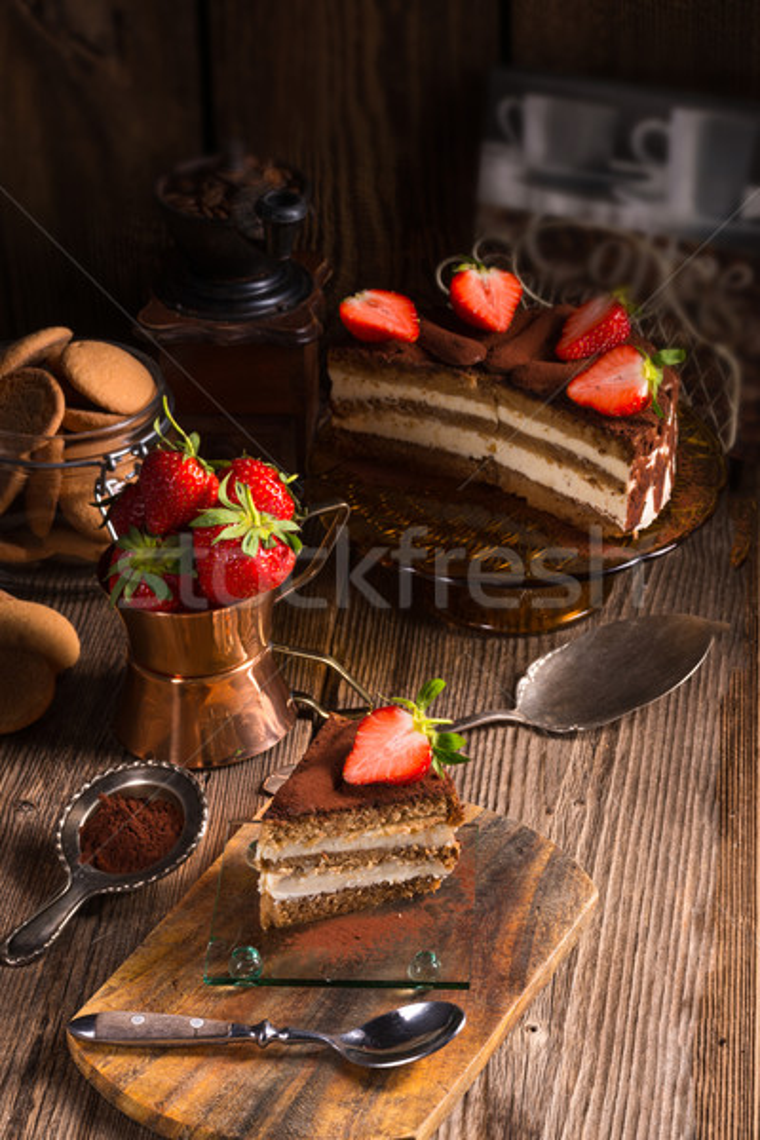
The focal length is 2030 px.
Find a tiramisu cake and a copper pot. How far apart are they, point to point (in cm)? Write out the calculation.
Tiramisu cake: pixel (515, 409), depth: about 126.2 cm
Copper pot: pixel (211, 675), depth: about 109.2 cm
Difference in the image plane: about 23.4 cm
Depth difference = 126.2 - 109.2 = 17.0 cm
Straight-line distance = sqrt(difference in the image plane^2 + depth difference^2) = sqrt(23.4^2 + 17.0^2) = 28.9 cm
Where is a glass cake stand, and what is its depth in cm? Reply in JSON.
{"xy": [504, 538], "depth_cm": 120.1}
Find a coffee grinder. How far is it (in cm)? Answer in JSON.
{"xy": [240, 306], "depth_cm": 124.2}
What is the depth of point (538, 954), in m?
0.99
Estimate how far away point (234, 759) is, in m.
1.11
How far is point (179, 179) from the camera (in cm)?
120.8
